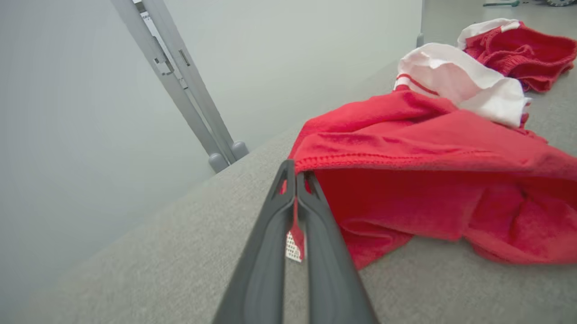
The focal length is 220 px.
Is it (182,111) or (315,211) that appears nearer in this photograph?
(315,211)

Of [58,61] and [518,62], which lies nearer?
[518,62]

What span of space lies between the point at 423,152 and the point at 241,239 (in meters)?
0.17

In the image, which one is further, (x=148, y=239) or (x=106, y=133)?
(x=106, y=133)

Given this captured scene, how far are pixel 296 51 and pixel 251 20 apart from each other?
0.499 ft

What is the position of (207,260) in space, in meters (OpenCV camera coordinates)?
(-0.076, 0.101, 0.207)

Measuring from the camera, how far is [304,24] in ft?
1.98

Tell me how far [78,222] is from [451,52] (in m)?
0.73

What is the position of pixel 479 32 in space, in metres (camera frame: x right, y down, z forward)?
(0.306, -0.194, 0.336)

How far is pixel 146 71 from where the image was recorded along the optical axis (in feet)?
1.50

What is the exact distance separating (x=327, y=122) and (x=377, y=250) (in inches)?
4.07

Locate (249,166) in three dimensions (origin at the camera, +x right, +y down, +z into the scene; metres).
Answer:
(-0.055, 0.018, 0.316)

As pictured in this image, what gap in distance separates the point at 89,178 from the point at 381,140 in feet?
1.96

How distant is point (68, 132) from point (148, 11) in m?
0.29

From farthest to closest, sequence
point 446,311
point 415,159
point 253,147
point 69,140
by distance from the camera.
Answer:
point 253,147 → point 69,140 → point 446,311 → point 415,159

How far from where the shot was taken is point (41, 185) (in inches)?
16.64

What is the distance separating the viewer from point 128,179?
51.5 centimetres

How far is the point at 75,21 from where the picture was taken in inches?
14.41

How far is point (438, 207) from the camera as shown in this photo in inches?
5.57

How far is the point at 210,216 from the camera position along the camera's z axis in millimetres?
255

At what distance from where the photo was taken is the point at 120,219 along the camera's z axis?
0.54 meters

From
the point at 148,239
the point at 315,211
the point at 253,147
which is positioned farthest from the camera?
the point at 253,147

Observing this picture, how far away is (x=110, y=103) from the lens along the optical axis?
44.1 centimetres
